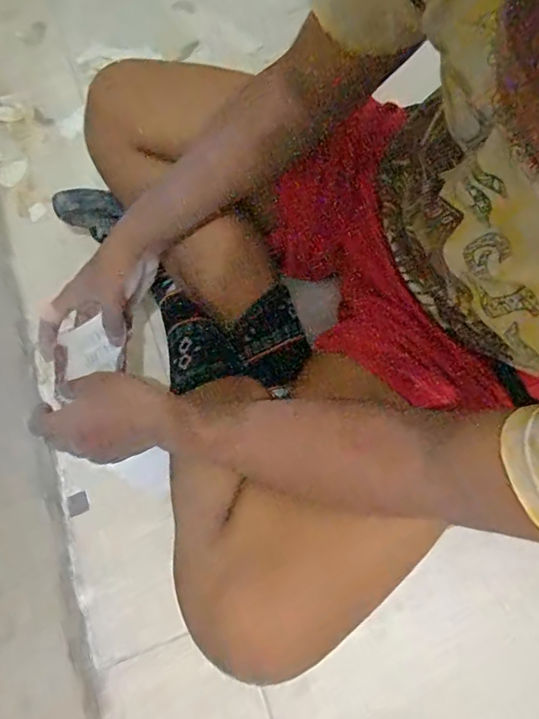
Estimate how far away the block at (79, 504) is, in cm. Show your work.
Edges: (66, 507), (88, 500)
True size ≈ 2.8 cm
Size in pixels = sqrt((88 - 66)^2 + (507 - 500)^2) = 23 px
Focal length ≈ 480 px
Distance = focal length * true size / size in pixels = 480 * 2.8 / 23 = 58.4 cm
